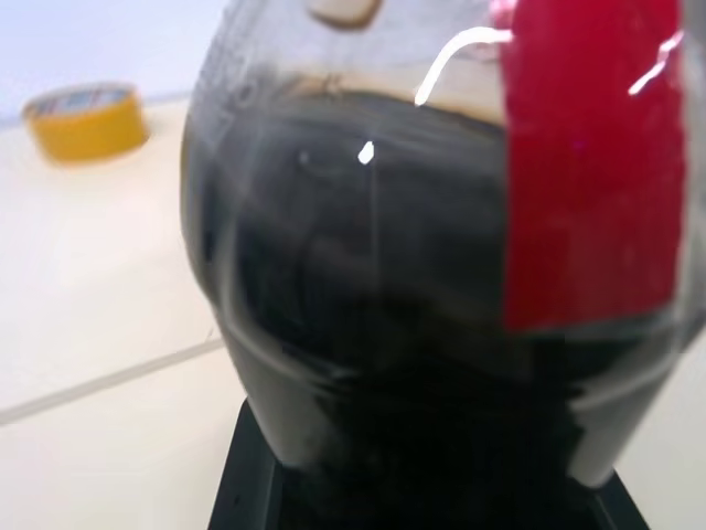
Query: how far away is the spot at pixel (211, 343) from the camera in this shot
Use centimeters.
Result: 19.0 centimeters.
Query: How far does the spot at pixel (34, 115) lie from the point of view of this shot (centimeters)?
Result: About 33.9 centimeters from the camera.
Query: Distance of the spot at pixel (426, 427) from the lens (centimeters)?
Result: Approximately 8.8 centimeters.
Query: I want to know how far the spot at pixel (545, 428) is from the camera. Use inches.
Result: Somewhere near 4.0 inches.
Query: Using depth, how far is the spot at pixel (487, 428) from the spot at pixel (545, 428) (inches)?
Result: 1.0 inches or so.
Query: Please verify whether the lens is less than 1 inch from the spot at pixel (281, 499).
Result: No
